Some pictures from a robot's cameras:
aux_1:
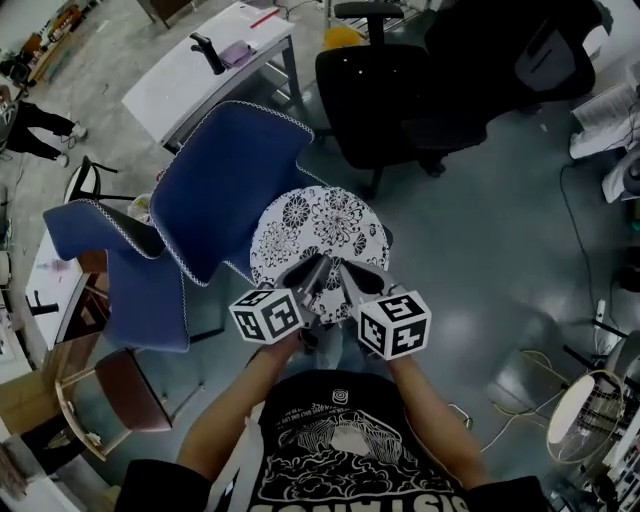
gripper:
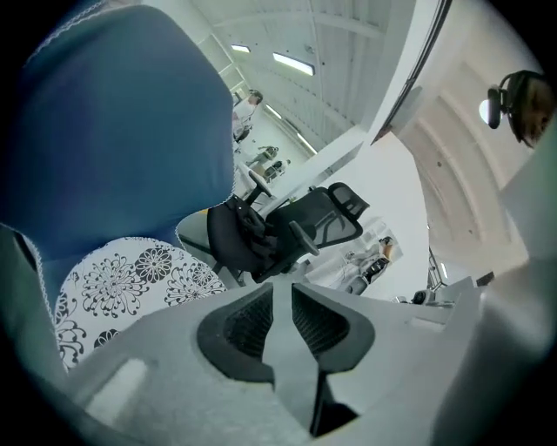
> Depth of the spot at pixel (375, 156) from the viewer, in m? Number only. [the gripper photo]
2.37
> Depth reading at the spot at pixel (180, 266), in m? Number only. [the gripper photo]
0.28
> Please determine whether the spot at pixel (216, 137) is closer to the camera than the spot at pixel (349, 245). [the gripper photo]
yes
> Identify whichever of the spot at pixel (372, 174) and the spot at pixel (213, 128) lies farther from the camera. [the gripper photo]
spot at pixel (372, 174)
